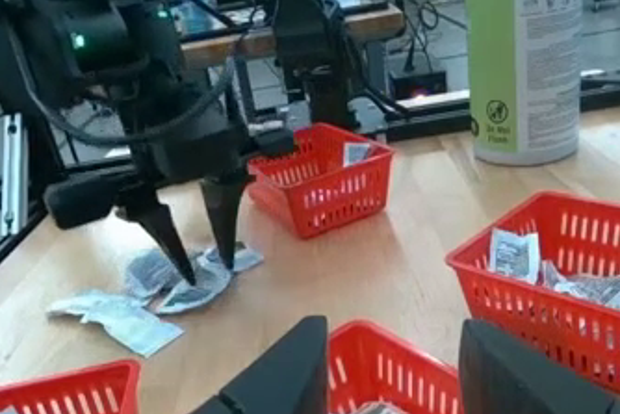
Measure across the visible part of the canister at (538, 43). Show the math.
True span ≈ 10.1 cm
Endpoints: (467, 47), (578, 42)
Span in pixels = √((578 - 467)² + (47 - 42)²) = 111 px
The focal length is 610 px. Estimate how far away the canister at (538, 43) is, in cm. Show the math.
Depth = focal length · true span / span in pixels = 610 · 10.1 / 111 = 55.5 cm
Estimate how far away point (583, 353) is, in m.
0.322
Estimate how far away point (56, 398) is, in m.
0.305
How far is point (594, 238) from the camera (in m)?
0.393
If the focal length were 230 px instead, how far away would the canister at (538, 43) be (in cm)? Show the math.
Depth = focal length · true span / span in pixels = 230 · 10.1 / 111 = 20.9 cm
